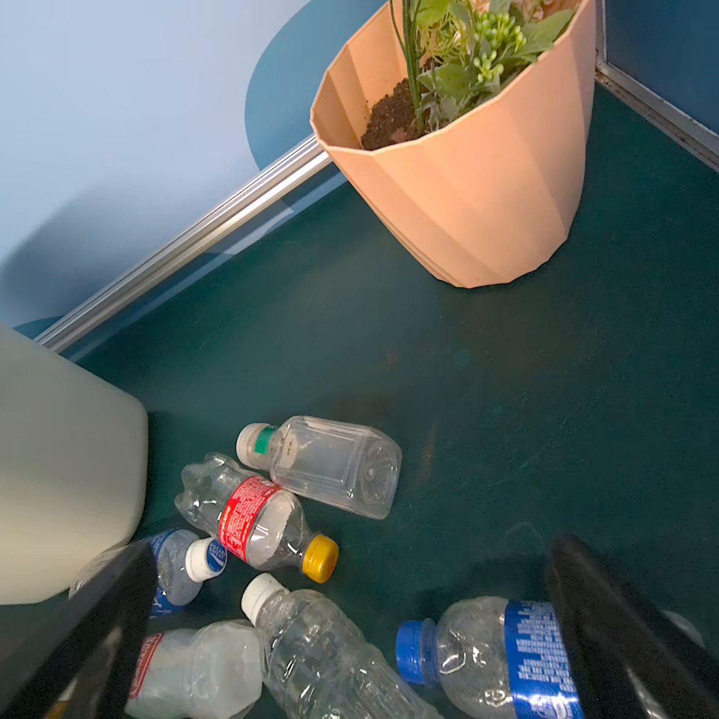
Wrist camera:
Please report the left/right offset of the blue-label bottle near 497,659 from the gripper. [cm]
8.4 right

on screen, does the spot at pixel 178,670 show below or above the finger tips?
below

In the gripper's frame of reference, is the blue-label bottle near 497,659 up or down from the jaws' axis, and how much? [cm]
14.9 down

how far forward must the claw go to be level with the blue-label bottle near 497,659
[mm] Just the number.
53

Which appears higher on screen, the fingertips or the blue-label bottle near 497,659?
the fingertips

